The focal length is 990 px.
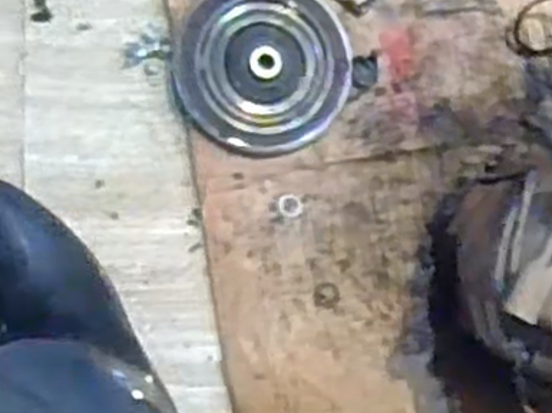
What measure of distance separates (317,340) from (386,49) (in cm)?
18.5

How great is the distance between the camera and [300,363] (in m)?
0.611

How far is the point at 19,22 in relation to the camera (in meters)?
0.638

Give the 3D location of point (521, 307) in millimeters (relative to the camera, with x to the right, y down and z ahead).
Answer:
(116, 48, 462)

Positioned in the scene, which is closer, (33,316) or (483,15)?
(33,316)

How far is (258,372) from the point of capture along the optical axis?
61.1cm

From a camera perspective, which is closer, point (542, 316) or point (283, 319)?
point (542, 316)

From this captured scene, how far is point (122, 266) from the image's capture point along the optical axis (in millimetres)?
618

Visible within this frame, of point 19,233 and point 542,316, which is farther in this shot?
point 19,233

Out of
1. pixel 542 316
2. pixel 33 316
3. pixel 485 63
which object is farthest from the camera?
pixel 485 63

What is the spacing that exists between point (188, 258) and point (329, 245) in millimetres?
86

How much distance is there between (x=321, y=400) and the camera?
0.605 metres

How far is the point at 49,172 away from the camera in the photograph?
0.626 metres

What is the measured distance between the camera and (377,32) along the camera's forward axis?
619 millimetres

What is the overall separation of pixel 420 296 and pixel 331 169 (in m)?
0.097

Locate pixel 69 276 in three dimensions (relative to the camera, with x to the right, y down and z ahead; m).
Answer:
(-0.116, 0.040, 0.576)

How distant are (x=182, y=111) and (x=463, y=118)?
17.2cm

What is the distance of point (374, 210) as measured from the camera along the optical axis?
0.623 m

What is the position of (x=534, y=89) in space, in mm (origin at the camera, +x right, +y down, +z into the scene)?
(164, -75, 625)

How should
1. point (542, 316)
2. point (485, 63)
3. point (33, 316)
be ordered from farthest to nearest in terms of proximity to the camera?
point (485, 63), point (33, 316), point (542, 316)

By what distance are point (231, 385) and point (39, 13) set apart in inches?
10.00

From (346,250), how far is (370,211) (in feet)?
0.096

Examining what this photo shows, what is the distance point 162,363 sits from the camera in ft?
2.003
